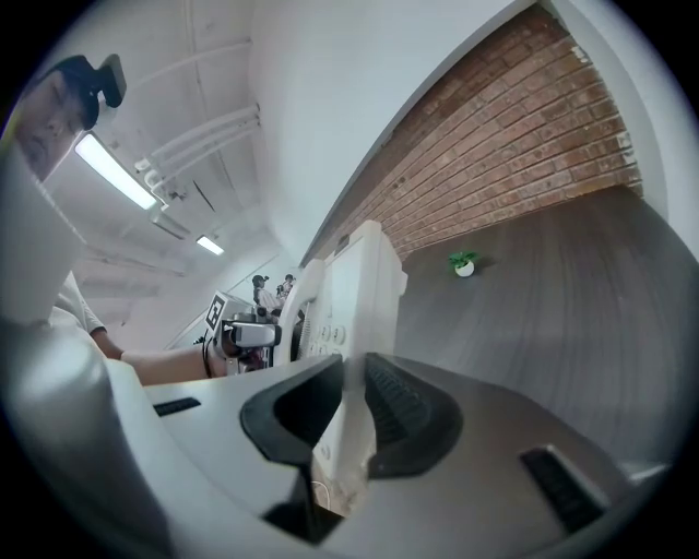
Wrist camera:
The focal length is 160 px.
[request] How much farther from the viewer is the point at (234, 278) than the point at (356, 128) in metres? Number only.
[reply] 3.4
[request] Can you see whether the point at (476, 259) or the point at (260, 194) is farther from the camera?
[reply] point at (260, 194)
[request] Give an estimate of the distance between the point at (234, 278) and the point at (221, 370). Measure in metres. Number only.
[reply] 5.1
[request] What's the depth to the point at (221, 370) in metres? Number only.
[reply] 0.2
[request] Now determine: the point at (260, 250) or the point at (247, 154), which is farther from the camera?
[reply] point at (260, 250)
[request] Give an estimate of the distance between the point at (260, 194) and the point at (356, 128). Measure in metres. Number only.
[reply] 3.1
